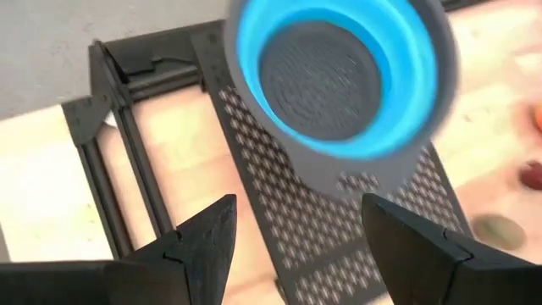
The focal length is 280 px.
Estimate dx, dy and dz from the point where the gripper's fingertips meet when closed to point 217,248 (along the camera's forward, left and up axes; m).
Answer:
(-0.030, 0.026, -0.008)

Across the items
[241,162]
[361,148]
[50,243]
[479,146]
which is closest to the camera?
[361,148]

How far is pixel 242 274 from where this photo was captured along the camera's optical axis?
0.375m

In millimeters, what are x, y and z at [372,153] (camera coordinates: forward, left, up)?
(221, -80, 1)

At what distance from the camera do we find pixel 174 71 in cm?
40.0

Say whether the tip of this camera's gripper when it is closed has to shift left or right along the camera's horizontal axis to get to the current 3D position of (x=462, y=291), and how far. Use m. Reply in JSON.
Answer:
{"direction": "right", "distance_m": 0.030}

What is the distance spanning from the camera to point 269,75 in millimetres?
287

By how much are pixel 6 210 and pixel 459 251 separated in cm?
47.2

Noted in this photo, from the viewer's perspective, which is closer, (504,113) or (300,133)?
(300,133)

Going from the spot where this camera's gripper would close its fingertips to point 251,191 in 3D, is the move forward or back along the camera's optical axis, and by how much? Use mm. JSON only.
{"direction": "forward", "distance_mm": 153}

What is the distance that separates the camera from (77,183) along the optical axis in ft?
1.168

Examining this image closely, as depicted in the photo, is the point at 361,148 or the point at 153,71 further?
the point at 153,71

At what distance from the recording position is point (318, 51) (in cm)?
30.2

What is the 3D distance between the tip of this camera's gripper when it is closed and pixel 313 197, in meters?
0.167

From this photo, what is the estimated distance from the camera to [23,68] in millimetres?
1120

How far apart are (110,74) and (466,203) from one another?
0.582m

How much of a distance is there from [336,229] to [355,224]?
0.068ft

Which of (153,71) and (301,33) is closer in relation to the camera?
(301,33)

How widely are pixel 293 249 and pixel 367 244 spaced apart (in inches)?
3.02

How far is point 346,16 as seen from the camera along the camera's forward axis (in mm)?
285

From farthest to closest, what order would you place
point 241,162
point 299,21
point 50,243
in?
point 50,243
point 299,21
point 241,162

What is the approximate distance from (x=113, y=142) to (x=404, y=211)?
1.272 feet

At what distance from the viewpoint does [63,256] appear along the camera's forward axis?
34.1cm

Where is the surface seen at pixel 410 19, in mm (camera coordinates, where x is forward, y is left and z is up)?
(258, -130, 129)

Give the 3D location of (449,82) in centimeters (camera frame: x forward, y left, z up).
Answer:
(23.4, -15.2, 6.3)

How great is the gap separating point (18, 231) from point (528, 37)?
3.053 feet

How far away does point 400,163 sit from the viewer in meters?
0.210
